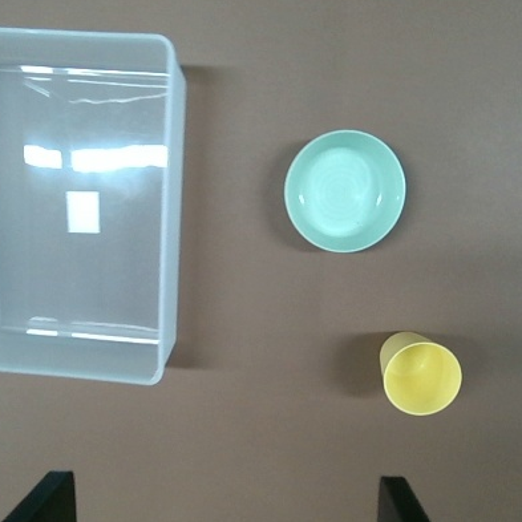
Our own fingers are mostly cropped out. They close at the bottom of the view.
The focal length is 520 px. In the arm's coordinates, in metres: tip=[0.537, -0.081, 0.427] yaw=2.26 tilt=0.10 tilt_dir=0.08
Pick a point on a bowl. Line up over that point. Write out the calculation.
Bowl: at (346, 190)
Going straight down, the gripper lands at: (273, 300)
Offset right in the picture ≈ 0.081 m
Offset up in the picture ≈ 0.120 m
Picture right, in the arm's axes = (cos(yaw), sin(yaw)) = (cos(2.26), sin(2.26)) = (-0.636, 0.772)
Picture up, in the arm's axes = (-sin(yaw), cos(yaw)) = (-0.772, -0.636)
Move = offset right × picture right + offset up × picture up = 0.081 × (-0.636, 0.772) + 0.120 × (-0.772, -0.636) = (-0.144, -0.014) m
New position = tip + move = (0.537, -0.081) + (-0.144, -0.014) = (0.393, -0.095) m
Length of the move = √((-0.144)² + (-0.014)²) = 0.145 m
Already lined up (within 0.02 m)? 0.145 ≥ 0.02, so no
